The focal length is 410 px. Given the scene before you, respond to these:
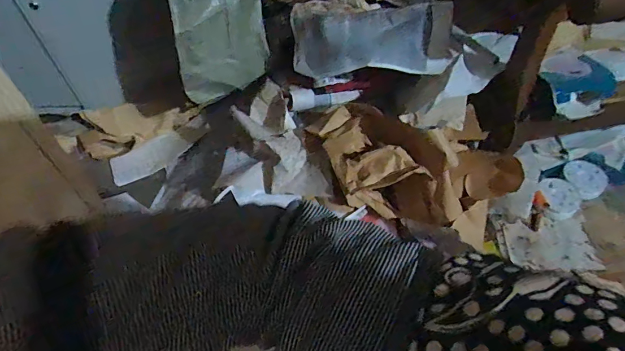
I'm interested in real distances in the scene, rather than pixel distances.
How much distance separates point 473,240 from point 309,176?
30.3 cm

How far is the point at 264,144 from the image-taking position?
74.9cm

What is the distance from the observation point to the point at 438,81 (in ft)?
2.064

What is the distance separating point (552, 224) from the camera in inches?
36.98

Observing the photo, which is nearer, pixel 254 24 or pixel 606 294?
pixel 606 294

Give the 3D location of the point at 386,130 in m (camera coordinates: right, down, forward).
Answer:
(0.124, -0.077, 0.693)

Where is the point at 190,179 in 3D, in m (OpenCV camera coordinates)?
(-0.303, 0.010, 1.020)

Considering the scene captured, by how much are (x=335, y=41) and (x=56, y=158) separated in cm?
44.2

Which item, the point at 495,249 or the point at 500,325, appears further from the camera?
the point at 495,249

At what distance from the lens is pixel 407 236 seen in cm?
72.7

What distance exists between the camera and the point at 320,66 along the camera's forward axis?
27.97 inches

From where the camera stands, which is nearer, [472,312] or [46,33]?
[472,312]

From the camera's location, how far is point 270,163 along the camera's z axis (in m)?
0.756

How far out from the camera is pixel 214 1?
2.299 ft

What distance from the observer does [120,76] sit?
109.4 centimetres

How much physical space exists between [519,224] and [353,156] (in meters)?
0.493

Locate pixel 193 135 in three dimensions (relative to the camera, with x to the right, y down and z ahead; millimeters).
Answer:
(-308, -105, 1068)

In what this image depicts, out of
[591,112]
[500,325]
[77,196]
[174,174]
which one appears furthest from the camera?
[174,174]

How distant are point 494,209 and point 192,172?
721 mm

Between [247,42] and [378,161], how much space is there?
354mm

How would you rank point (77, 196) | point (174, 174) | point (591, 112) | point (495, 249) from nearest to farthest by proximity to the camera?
point (77, 196)
point (591, 112)
point (495, 249)
point (174, 174)

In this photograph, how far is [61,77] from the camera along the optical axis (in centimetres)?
107.6

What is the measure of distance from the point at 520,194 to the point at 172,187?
2.724 feet
